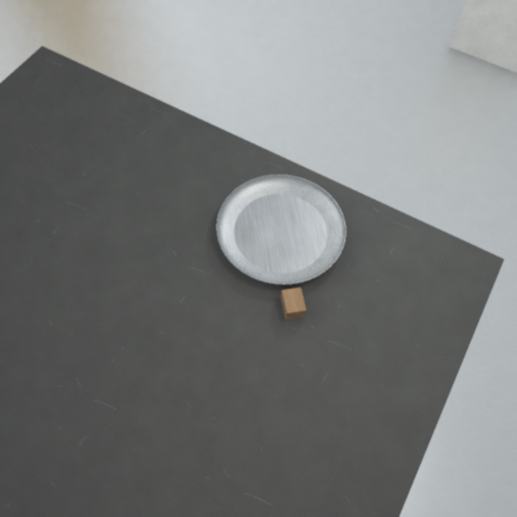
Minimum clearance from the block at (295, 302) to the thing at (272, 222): 0.5 inches
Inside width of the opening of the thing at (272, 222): 9.9 inches
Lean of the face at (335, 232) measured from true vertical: 69 deg
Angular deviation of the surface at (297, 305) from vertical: 90 deg
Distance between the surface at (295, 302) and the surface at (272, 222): 7.7 inches
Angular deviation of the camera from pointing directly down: 29 deg
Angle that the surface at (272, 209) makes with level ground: 0 deg
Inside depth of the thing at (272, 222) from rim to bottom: 0.8 inches
